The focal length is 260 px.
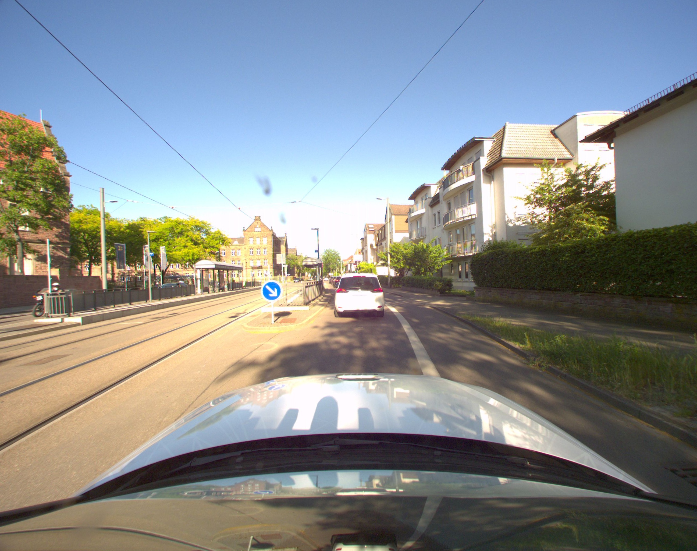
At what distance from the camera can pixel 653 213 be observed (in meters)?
9.76

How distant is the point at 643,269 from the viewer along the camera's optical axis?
5.98 metres

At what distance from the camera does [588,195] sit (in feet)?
40.1

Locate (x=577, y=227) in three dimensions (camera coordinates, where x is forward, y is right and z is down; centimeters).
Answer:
(1099, 945, -194)

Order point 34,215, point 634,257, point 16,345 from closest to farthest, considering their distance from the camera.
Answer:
1. point 634,257
2. point 16,345
3. point 34,215

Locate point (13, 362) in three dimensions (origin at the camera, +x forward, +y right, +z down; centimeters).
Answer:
(534, -696, 179)

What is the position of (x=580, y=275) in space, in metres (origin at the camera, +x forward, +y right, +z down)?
(7.62, 6.63, 0.03)

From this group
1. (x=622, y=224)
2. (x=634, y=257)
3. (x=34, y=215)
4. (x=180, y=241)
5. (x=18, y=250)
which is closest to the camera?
(x=634, y=257)

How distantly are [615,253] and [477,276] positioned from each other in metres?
6.03

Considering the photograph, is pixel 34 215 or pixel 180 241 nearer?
pixel 34 215

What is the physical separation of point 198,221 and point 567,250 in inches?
2098

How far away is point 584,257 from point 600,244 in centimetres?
48

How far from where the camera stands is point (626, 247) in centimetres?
632

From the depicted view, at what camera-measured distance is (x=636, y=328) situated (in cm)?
579

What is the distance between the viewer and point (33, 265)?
87.5 ft

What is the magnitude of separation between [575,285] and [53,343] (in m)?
15.1

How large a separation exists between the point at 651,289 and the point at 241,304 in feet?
56.6

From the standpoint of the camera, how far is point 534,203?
566 inches

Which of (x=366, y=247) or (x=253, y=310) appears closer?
(x=253, y=310)

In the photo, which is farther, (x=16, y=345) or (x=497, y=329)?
(x=16, y=345)

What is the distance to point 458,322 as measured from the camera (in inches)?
331

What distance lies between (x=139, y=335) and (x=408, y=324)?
799 centimetres

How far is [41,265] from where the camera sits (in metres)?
27.2
